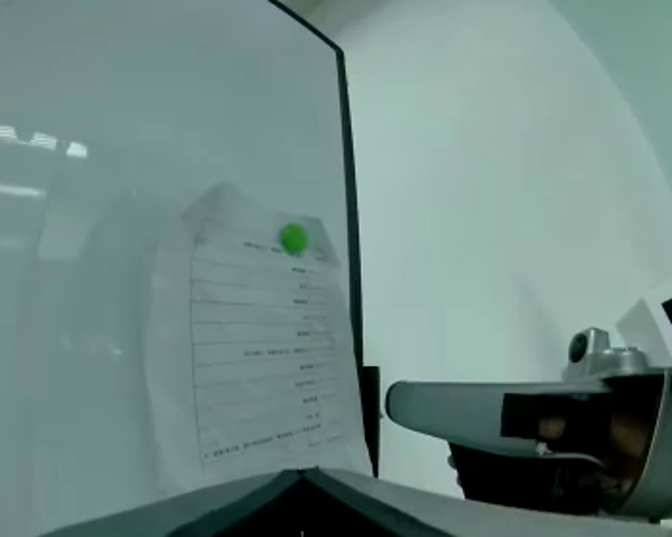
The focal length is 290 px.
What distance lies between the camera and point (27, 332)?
0.367ft

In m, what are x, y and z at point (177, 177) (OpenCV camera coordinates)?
(-0.126, -0.080, 0.218)

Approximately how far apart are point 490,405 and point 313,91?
1.456 feet

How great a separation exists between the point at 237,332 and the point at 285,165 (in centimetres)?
19.5

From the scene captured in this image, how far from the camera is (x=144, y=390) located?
0.155 metres

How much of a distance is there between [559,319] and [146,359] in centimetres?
76.2

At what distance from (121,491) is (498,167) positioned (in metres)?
0.969

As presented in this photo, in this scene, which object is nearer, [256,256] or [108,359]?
[108,359]

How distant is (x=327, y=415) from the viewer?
10.54 inches

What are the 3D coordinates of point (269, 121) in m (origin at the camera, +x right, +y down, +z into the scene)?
(-0.071, -0.170, 0.319)

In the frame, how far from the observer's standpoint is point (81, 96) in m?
0.169

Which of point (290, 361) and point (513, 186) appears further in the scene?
point (513, 186)

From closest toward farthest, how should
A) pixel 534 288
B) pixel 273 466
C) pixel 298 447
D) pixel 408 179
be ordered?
1. pixel 273 466
2. pixel 298 447
3. pixel 534 288
4. pixel 408 179

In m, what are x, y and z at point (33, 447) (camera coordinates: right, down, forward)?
(-0.174, 0.096, 0.092)

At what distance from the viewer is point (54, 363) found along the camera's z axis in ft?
0.389

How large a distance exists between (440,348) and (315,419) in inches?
21.47

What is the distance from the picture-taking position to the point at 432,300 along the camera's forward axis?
2.515 ft

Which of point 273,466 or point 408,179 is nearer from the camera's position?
point 273,466

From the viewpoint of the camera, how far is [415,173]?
91.7 centimetres

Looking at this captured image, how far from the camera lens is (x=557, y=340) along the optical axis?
0.569 metres

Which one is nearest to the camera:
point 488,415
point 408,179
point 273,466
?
point 488,415

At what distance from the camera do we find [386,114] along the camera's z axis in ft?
3.487

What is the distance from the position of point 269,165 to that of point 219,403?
0.240 metres
